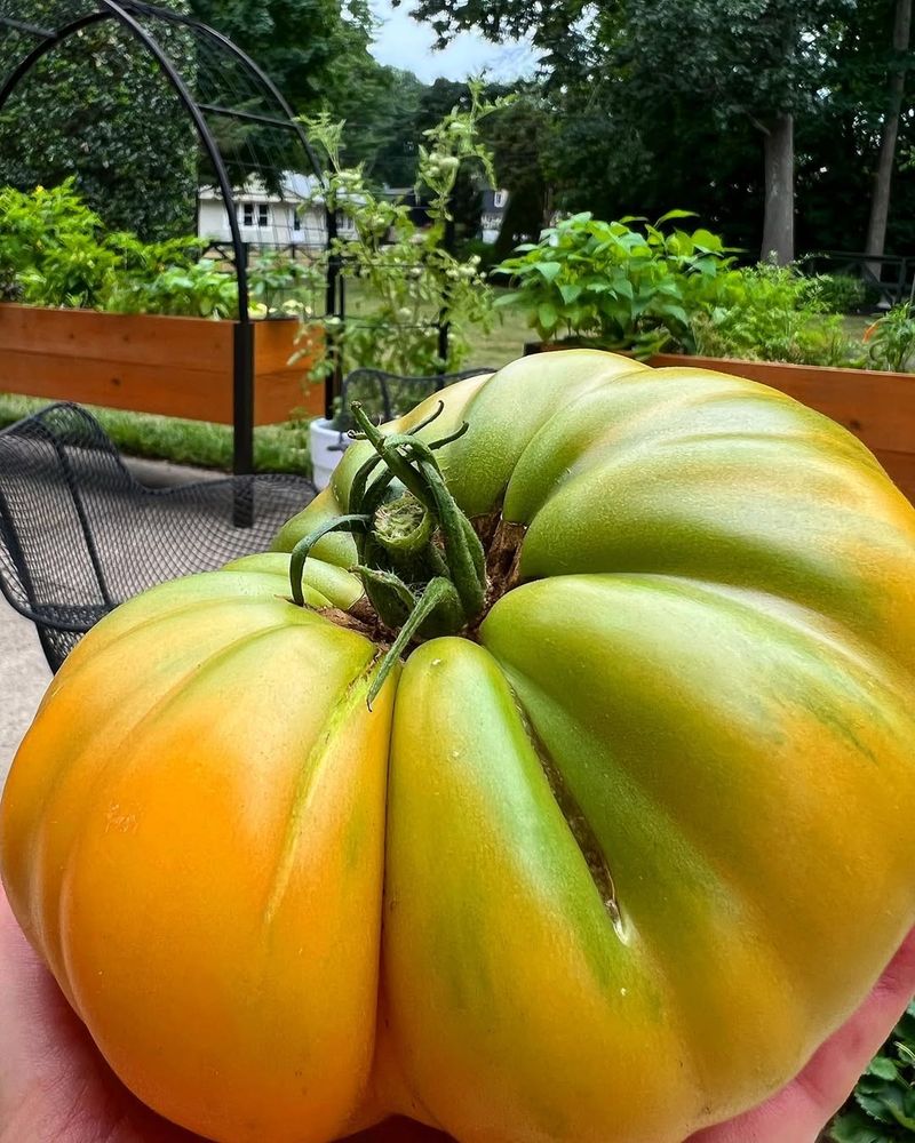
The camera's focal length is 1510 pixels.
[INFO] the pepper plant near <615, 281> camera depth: 4.43 m
